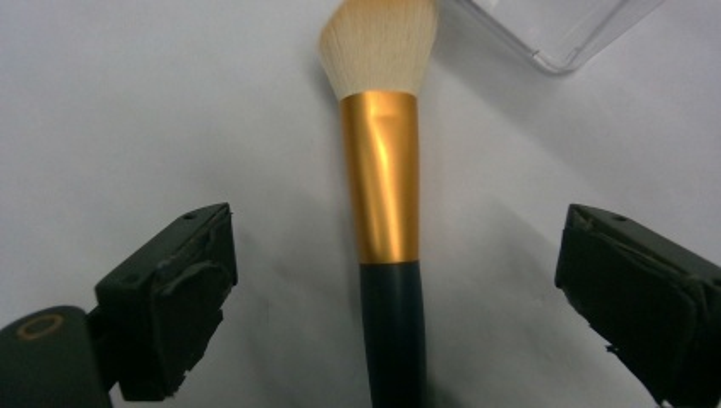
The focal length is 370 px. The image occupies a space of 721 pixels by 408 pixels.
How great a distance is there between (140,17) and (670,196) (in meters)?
0.179

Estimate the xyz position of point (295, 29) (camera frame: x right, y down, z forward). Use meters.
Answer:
(-0.021, -0.057, 0.120)

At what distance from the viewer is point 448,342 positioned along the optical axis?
111mm

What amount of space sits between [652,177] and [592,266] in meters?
0.060

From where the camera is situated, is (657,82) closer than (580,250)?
No

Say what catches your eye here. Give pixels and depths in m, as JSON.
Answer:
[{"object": "makeup brush", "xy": [380, 194], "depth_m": 0.099}]

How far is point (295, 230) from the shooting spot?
0.376 feet

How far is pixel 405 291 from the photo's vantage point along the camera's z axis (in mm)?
98

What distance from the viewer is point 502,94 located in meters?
0.116

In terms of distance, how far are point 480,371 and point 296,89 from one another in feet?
0.340

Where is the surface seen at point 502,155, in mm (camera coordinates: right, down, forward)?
(44, -15, 115)

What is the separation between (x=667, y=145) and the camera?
0.114 meters

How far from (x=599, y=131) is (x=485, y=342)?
0.243ft

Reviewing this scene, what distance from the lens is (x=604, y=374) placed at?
0.357 ft

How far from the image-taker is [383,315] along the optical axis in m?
0.098

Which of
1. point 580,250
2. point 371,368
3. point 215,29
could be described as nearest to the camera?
point 580,250

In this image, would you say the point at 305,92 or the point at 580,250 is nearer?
the point at 580,250

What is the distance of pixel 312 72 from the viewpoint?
4.67 inches
